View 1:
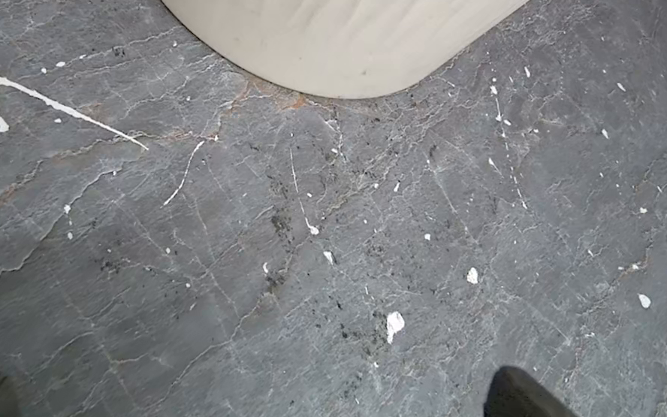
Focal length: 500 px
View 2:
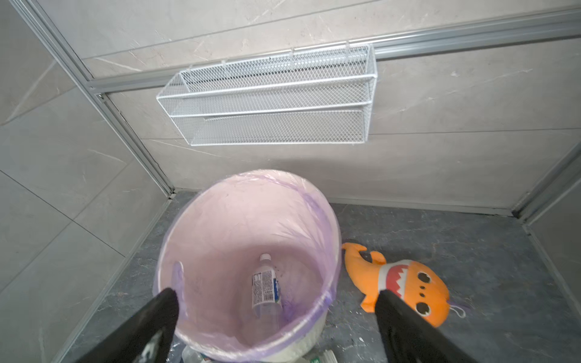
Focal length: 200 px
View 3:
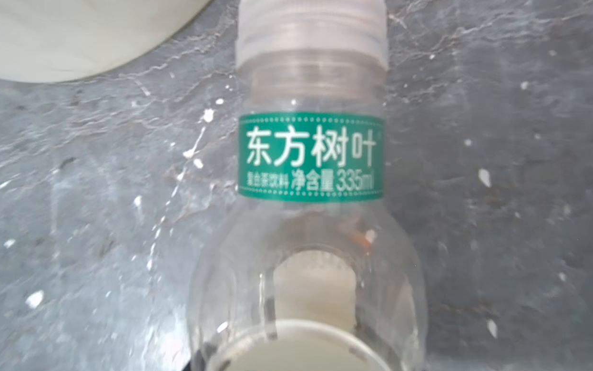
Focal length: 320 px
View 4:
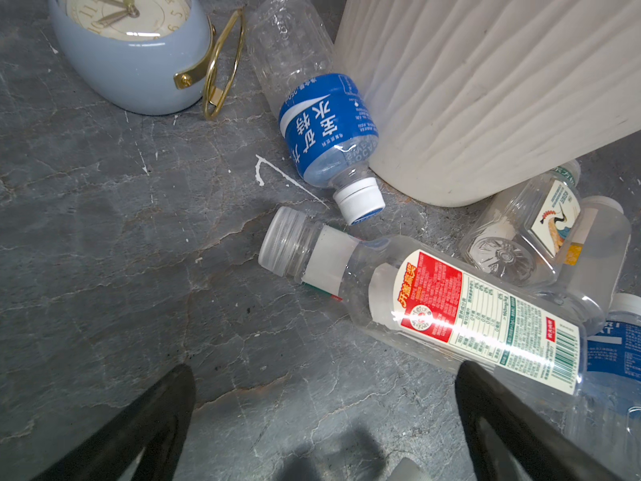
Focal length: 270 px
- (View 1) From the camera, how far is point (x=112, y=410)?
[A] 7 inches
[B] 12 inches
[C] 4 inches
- A
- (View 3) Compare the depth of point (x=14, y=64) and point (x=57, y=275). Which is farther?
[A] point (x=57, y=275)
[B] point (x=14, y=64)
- A
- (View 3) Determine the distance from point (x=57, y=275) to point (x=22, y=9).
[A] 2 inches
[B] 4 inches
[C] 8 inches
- B
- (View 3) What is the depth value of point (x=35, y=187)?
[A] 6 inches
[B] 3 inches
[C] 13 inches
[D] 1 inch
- A
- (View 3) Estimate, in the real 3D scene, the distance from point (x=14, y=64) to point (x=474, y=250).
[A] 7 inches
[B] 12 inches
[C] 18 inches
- A
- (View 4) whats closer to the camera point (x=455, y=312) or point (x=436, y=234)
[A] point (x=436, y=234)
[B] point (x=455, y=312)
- B
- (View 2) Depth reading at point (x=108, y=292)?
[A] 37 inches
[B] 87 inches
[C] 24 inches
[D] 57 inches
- C
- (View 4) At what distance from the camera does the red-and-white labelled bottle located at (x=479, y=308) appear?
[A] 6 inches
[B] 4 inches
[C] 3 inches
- A
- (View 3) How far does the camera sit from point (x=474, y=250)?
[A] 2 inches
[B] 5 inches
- B
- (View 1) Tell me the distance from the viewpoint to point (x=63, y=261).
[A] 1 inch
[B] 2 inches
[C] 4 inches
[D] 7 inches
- D
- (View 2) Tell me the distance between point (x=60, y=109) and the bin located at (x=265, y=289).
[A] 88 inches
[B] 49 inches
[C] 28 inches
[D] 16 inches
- C
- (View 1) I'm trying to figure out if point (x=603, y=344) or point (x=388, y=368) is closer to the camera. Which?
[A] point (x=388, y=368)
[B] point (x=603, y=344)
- A
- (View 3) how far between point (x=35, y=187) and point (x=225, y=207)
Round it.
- 4 inches
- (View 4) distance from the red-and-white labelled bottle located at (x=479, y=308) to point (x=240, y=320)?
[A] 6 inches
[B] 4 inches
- A
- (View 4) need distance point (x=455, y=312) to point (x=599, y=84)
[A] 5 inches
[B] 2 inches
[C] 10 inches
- A
